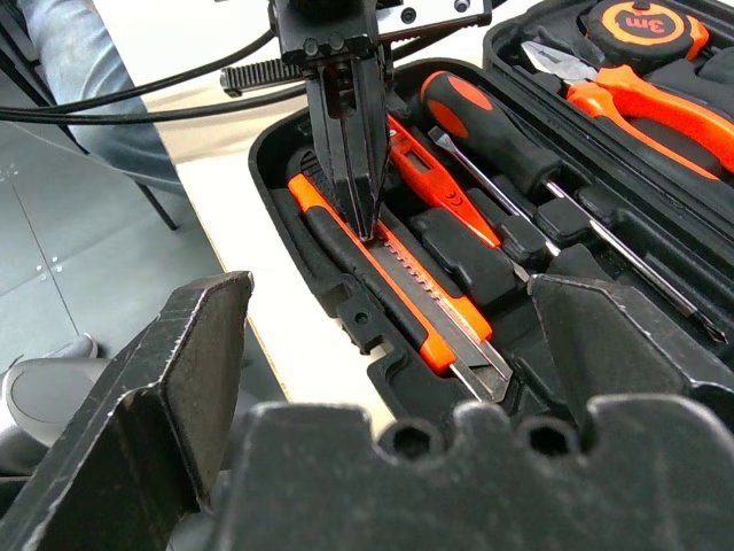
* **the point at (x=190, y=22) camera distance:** 0.357 metres
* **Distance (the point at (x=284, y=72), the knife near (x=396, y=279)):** 0.105 metres
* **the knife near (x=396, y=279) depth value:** 0.191 metres
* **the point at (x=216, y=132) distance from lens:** 0.279 metres
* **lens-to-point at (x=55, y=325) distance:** 1.067 metres
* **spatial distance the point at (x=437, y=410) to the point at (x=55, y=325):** 1.183 metres
